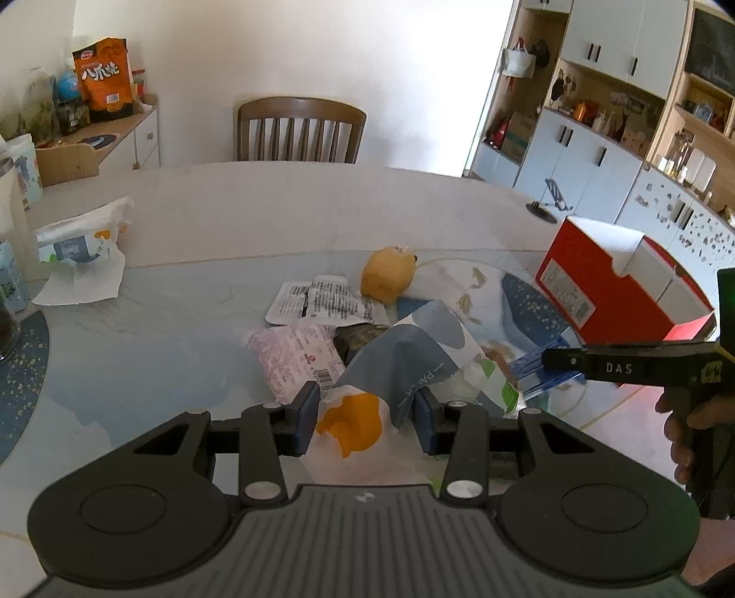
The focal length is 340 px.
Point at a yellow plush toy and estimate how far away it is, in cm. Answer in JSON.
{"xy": [389, 271], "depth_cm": 33.2}
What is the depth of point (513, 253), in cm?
50.9
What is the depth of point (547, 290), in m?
0.438
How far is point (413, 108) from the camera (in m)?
1.202
